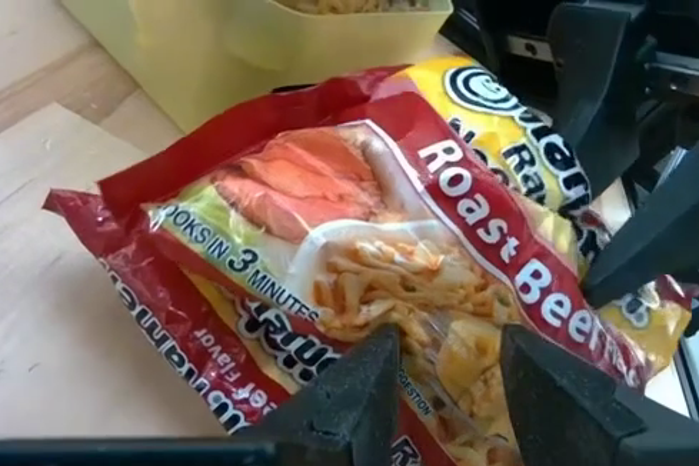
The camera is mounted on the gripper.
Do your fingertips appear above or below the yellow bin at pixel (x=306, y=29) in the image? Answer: below
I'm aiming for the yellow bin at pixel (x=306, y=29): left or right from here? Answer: left
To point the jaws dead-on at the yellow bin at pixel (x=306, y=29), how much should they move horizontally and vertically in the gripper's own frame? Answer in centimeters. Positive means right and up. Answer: -4, 7
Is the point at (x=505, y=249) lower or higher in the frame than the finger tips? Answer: higher
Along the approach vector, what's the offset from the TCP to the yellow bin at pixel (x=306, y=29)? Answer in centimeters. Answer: 5
